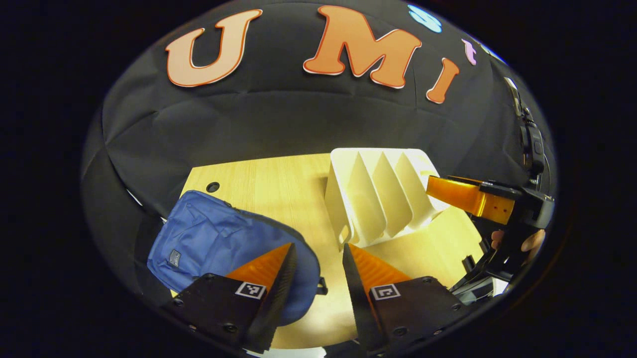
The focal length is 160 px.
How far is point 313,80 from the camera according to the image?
0.387 m

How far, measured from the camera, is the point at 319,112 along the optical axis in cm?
50.7

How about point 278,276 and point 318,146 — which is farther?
point 318,146

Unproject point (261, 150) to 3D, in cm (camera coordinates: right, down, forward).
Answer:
(-22.8, -14.7, 60.8)

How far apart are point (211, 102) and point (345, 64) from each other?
43.5 cm

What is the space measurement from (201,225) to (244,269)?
322 millimetres

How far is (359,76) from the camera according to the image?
38.6cm

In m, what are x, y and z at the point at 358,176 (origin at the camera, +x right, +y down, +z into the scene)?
(0.121, -0.018, 0.459)

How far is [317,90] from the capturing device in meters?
0.423

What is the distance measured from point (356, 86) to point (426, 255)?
2.226ft

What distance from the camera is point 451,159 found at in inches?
29.67

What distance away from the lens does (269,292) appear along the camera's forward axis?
62 millimetres

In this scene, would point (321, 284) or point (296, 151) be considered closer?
point (321, 284)

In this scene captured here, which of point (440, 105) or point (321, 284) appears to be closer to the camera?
point (321, 284)

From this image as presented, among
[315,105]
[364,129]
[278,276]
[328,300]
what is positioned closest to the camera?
[278,276]

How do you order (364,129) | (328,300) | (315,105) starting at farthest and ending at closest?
1. (364,129)
2. (315,105)
3. (328,300)

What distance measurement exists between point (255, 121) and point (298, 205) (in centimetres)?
36.1

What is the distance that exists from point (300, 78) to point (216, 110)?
295 mm

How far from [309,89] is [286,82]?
0.078 m

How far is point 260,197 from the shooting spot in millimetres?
522

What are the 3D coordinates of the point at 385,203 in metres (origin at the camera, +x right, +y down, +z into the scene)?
(0.212, 0.075, 0.452)

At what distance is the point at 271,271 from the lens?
0.088m

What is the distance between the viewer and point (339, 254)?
0.398 meters
